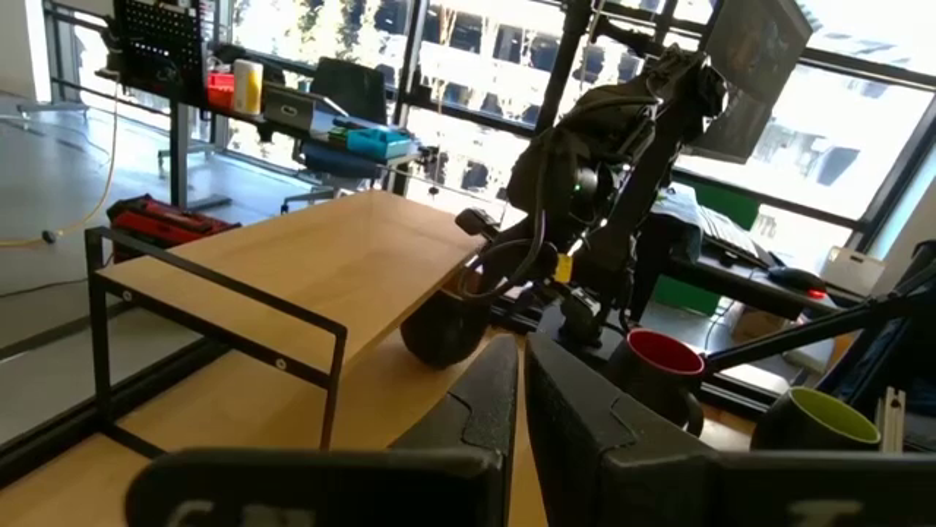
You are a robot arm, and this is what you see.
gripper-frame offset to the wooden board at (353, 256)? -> It's 12.7 centimetres left, 9.2 centimetres down and 34.1 centimetres forward.
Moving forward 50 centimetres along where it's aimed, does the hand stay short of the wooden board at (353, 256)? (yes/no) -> no
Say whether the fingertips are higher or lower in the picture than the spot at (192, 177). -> The fingertips are lower in the picture.
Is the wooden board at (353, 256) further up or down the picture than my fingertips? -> The wooden board at (353, 256) is further up in the picture.
